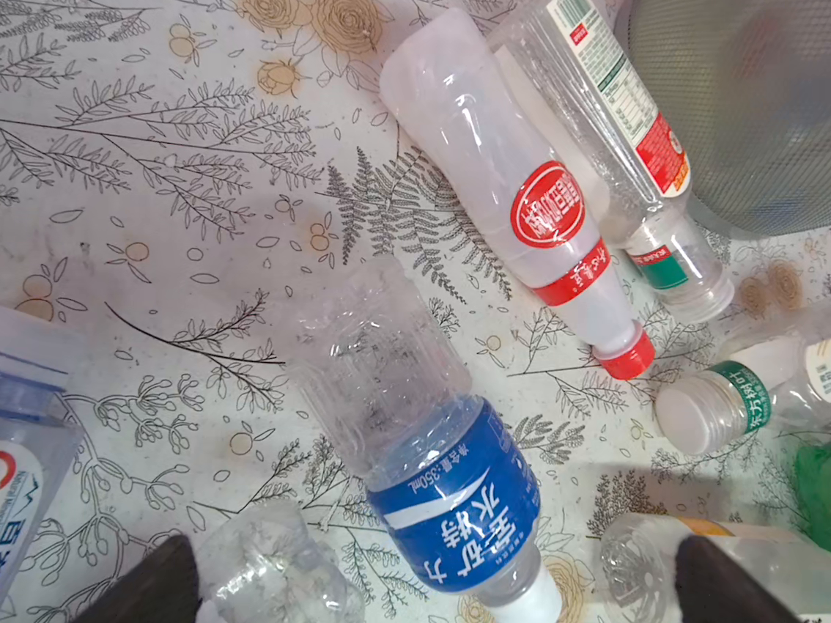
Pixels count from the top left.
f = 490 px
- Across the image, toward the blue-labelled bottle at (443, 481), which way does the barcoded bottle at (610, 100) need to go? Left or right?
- Left
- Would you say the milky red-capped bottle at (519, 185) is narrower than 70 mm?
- Yes
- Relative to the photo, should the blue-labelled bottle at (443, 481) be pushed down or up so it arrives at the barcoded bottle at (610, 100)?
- Up
